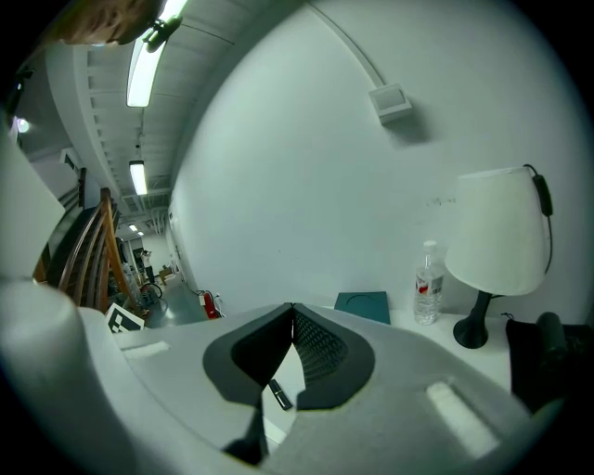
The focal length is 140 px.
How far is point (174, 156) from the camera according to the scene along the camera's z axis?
172.9 centimetres

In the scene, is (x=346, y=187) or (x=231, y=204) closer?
(x=346, y=187)

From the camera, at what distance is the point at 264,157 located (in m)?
0.542

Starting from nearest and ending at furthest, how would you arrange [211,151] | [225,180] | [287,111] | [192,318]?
[287,111]
[225,180]
[211,151]
[192,318]

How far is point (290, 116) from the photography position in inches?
16.75

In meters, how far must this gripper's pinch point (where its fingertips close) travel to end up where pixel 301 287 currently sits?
0.504

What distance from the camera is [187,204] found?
144.8 centimetres

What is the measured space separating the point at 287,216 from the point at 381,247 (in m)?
0.347

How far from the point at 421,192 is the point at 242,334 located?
42.2 centimetres

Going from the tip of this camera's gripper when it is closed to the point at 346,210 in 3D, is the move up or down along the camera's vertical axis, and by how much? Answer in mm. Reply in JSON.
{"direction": "up", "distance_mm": 125}

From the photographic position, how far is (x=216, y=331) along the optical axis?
56 millimetres

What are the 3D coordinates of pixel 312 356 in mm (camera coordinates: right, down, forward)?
(10, 74, 69)

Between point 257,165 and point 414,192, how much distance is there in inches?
23.22

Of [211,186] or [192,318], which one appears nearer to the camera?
[211,186]

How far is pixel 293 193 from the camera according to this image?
0.497m

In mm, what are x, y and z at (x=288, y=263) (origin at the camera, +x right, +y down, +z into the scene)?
(-33, 123, 596)

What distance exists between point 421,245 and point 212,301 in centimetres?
215.6

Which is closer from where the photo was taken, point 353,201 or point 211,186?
point 353,201

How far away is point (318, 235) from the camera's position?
474 millimetres

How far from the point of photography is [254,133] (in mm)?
548

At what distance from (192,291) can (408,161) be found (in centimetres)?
396.8

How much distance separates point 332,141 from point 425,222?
340 millimetres

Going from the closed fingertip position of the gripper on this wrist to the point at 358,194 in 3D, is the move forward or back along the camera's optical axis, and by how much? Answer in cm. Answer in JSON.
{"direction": "forward", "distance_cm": 25.8}

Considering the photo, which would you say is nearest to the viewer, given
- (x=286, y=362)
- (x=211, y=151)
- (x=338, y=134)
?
(x=286, y=362)

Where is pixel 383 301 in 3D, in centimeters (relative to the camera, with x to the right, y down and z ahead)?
(24.9, 18.8, 33.7)

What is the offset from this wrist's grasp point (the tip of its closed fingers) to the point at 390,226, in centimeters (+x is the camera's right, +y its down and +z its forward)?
(25.9, -7.4, 22.6)

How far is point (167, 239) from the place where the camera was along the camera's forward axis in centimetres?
346.5
